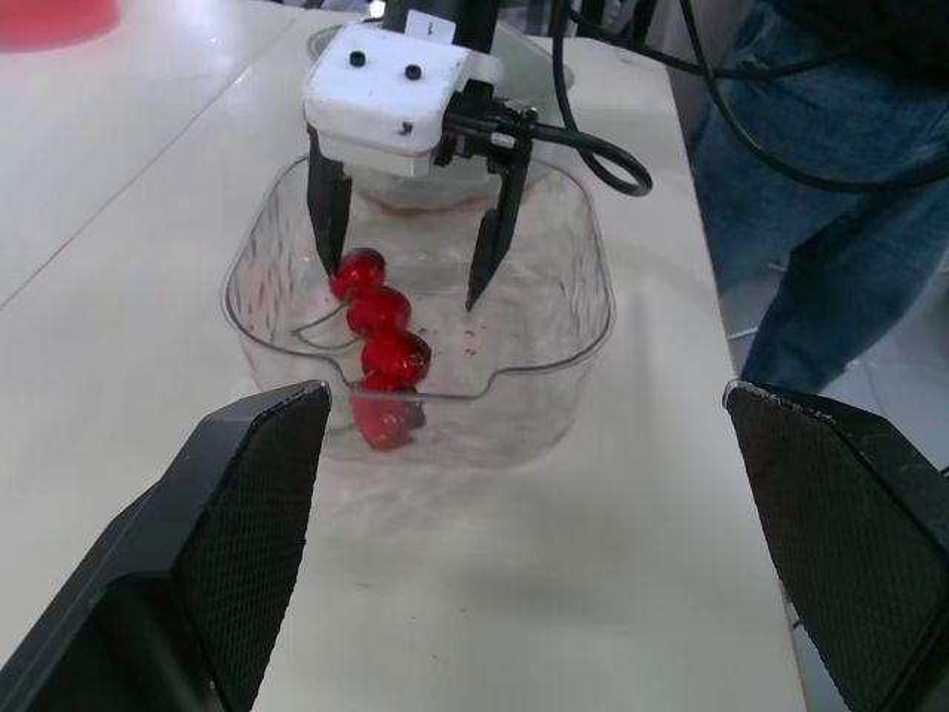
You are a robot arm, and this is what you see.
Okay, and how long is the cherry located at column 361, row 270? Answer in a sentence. The estimated length of the cherry located at column 361, row 270 is 31 millimeters.
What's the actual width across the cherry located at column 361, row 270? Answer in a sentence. The physical width of the cherry located at column 361, row 270 comes out to 22 millimeters.
